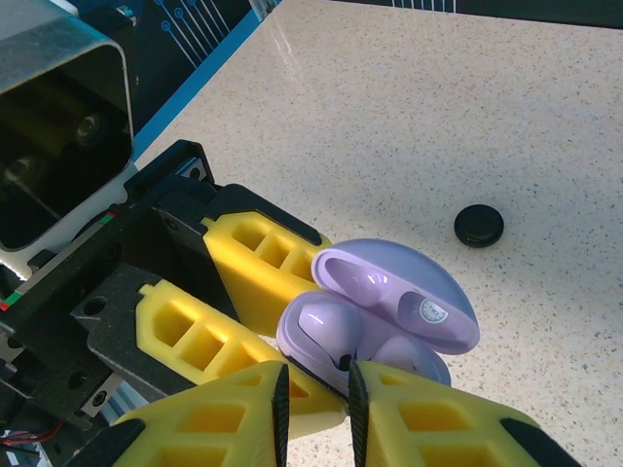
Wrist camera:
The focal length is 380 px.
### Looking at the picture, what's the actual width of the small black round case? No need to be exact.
0.05 meters

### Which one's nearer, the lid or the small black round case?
the lid

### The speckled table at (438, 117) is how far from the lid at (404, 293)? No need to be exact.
0.46 meters

